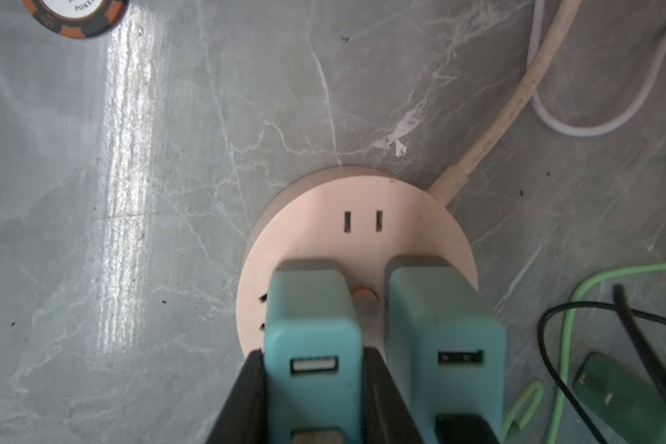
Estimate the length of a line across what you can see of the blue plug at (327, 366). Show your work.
Real span: about 2.4 cm
Edge pixels: (265, 370), (361, 364)
Apparent span = sqrt((361 - 265)^2 + (370 - 364)^2) = 96 px
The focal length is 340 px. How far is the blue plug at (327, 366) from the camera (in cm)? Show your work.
Depth = focal length * real span / apparent span = 340 * 2.4 / 96 = 8.5 cm
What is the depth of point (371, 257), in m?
0.133
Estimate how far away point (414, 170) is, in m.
0.162
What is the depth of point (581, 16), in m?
0.163
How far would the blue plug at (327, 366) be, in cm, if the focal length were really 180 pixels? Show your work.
Depth = focal length * real span / apparent span = 180 * 2.4 / 96 = 4.5 cm
